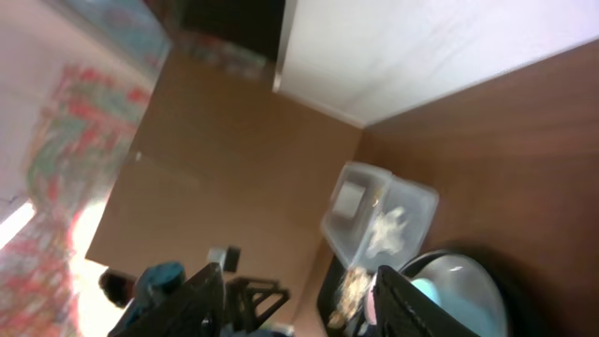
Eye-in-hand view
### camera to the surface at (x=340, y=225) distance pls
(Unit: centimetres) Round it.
I'd say 84 cm.

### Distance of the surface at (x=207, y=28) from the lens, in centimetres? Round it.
I'd estimate 105 cm.

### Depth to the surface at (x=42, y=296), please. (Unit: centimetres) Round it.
Maybe 168 cm.

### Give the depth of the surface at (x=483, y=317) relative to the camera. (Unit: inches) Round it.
It's about 14 in away.

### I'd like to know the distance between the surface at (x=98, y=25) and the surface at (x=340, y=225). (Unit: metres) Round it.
Around 1.23 m.

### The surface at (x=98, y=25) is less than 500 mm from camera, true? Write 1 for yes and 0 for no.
0

